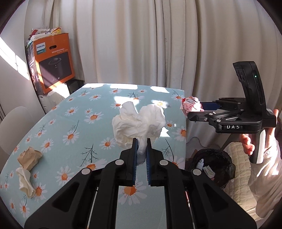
I need to know: is the spot at pixel (159, 179) nearer the camera than the daisy tablecloth @ (74, 123) is?
Options: No | Yes

Yes

I need to know: is the crumpled white tissue @ (139, 123) nearer the camera than the black trash bag @ (213, 161) is?
Options: Yes | No

Yes

Distance from camera: which is greater, the spot at pixel (72, 44) or the spot at pixel (184, 113)?
Options: the spot at pixel (72, 44) | the spot at pixel (184, 113)

the spot at pixel (72, 44)

Does the gap between the lens and the spot at pixel (137, 194) exceed 0.36 m?
Options: No | Yes

No

please estimate depth for the spot at pixel (127, 47)
Options: 1.154 m | 0.696 m

0.696 m

Tell me by how much the spot at pixel (62, 149) is farther from the camera than the spot at pixel (158, 168).
Options: 0.344 m | 0.160 m

0.160 m

